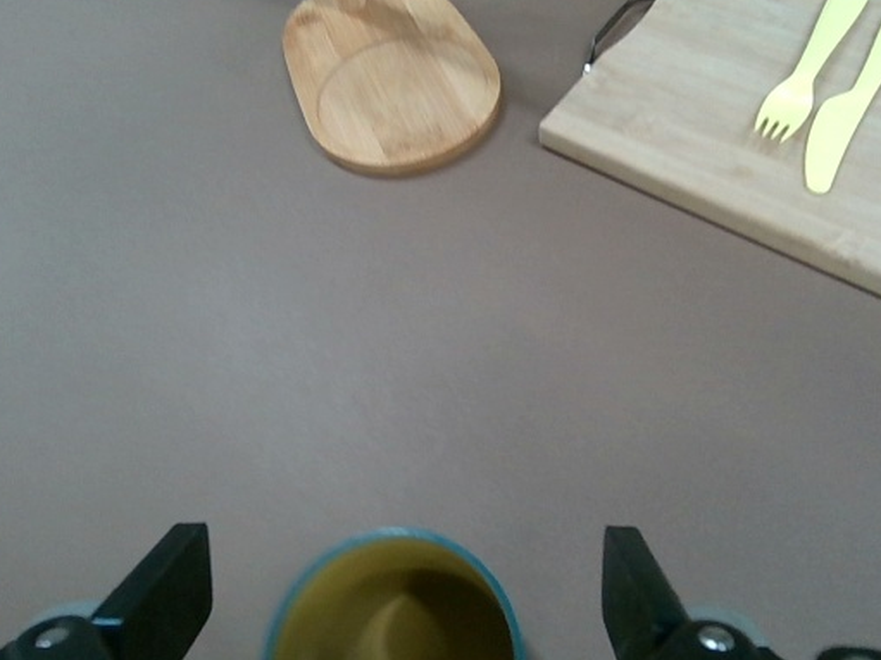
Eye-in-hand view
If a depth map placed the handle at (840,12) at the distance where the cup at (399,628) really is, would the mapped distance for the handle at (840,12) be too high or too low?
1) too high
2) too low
2
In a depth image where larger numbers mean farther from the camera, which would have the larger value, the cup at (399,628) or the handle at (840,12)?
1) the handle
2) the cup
1
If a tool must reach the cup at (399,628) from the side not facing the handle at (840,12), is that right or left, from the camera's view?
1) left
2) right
1
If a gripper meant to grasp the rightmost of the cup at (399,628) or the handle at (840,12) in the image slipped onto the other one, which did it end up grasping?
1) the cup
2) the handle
1
